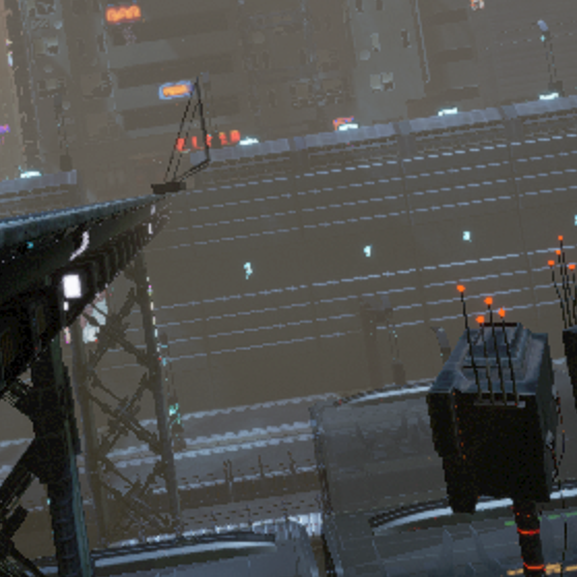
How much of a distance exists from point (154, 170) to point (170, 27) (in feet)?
34.5

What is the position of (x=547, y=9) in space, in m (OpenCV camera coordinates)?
(18.54, -20.37, 47.61)

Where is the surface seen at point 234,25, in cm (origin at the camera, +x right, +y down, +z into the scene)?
(-394, -1956, 4639)

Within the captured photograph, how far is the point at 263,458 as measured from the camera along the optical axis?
102 ft

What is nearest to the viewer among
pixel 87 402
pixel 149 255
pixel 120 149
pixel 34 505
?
pixel 87 402

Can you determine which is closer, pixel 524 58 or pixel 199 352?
pixel 199 352

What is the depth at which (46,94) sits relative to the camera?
4418 centimetres

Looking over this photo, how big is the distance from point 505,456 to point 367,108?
141 ft

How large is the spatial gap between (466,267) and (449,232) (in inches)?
81.5

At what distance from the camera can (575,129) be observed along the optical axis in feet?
125

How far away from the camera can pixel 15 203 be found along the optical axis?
34.9 m

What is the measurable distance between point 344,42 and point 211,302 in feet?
86.0

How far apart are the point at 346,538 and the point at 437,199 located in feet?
70.6

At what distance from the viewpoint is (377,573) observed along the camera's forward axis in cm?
2100

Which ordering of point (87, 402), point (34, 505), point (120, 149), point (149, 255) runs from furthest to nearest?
point (120, 149)
point (149, 255)
point (34, 505)
point (87, 402)

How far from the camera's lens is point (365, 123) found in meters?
48.8

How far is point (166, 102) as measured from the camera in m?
43.8

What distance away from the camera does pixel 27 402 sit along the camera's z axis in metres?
9.38

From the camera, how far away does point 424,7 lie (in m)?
49.4

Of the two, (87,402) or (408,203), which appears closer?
(87,402)

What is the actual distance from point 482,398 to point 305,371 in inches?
1172

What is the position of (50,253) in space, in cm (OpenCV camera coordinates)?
(-284, -43, 765)

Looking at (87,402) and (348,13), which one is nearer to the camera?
(87,402)
